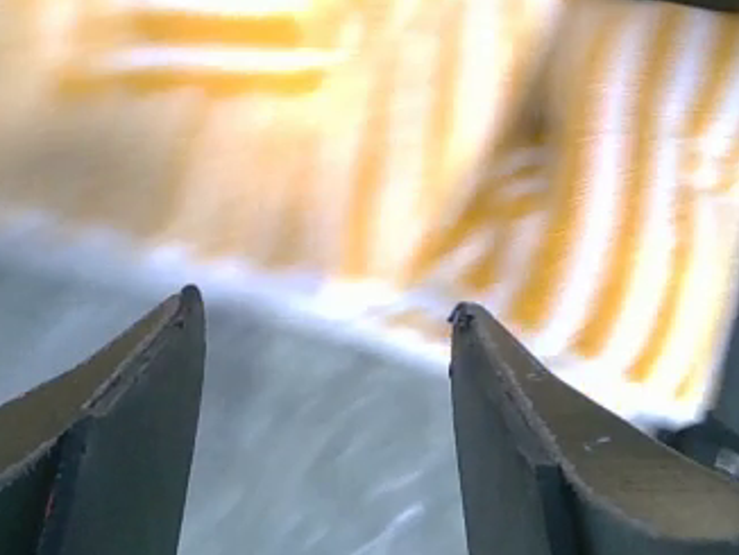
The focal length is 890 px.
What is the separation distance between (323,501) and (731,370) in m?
0.222

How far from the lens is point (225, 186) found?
20.6 centimetres

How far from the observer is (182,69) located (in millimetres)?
192

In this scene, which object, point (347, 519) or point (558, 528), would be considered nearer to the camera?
point (558, 528)

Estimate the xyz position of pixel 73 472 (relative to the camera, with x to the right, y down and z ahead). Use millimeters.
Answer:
(-28, 19, 86)

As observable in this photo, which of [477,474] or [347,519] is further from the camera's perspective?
[347,519]

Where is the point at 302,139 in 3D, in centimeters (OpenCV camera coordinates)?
(-1.6, -3.4, 21.5)

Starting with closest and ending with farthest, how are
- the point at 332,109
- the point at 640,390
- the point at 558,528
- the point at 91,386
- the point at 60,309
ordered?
the point at 558,528 → the point at 91,386 → the point at 60,309 → the point at 332,109 → the point at 640,390

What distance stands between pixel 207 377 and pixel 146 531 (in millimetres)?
109

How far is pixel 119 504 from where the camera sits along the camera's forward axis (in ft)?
0.331

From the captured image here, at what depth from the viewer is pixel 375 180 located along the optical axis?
8.84 inches

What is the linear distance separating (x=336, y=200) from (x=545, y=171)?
0.059 m

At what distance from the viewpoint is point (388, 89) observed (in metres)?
0.223

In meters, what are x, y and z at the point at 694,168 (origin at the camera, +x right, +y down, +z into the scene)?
(0.087, -0.029, 0.235)

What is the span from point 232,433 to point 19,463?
0.151 meters

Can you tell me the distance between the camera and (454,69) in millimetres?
228

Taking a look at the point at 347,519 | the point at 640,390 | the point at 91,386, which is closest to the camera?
the point at 91,386

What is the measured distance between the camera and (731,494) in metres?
0.074

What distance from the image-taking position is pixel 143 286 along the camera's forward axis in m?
0.205

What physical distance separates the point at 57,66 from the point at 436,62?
0.311 ft

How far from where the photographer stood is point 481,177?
239mm

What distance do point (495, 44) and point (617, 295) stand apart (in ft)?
0.243
